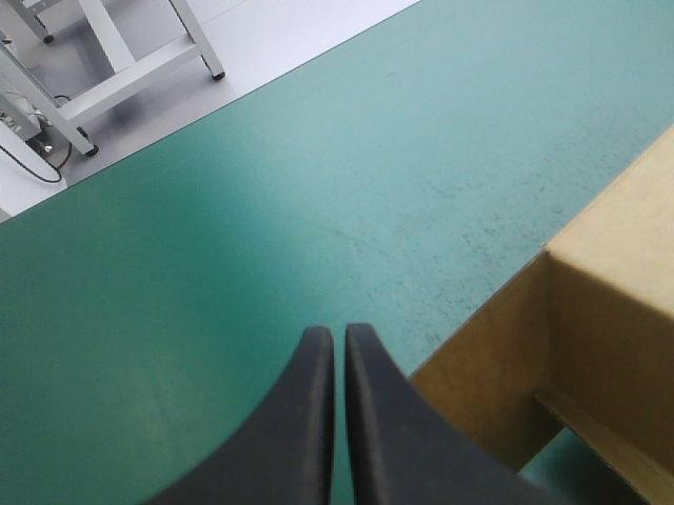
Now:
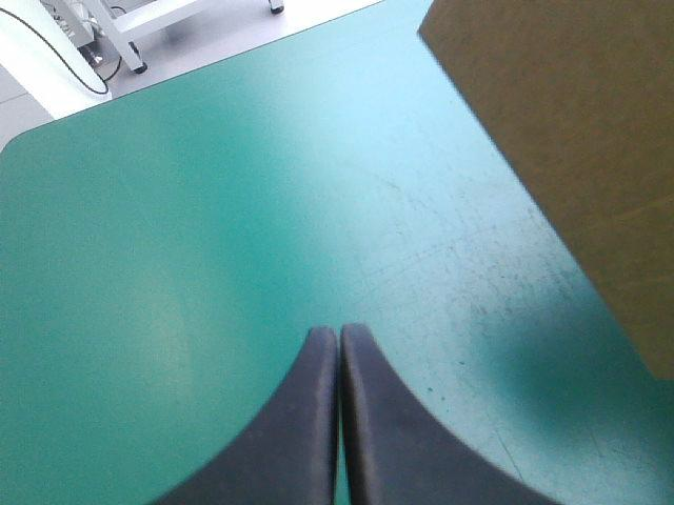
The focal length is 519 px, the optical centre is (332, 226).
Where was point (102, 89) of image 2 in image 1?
[55, 178]
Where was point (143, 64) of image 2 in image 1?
[94, 147]
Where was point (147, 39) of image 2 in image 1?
[95, 122]
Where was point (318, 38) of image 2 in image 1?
[251, 105]
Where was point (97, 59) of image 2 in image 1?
[47, 148]
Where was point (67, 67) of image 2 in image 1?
[17, 162]
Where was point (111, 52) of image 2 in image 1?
[59, 139]
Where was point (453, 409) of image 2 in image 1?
hidden
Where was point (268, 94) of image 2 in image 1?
[210, 164]
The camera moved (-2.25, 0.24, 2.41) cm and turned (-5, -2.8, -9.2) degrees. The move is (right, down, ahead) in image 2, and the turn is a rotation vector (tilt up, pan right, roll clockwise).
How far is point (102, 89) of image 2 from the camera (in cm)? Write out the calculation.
In image 1: (55, 178)
Lens distortion: small
Without the rotation = (55, 178) rotated by (5, 2.8, 9.2) degrees = (97, 92)
Shift in x = 97 - 102 = -5 px, too small to triangulate
Estimated depth ≈ 183.9 cm
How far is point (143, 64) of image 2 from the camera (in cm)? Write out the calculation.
In image 1: (94, 147)
Lens distortion: small
Without the rotation = (94, 147) rotated by (5, 2.8, 9.2) degrees = (139, 67)
Shift in x = 139 - 143 = -4 px, too small to triangulate
Estimated depth ≈ 191.9 cm
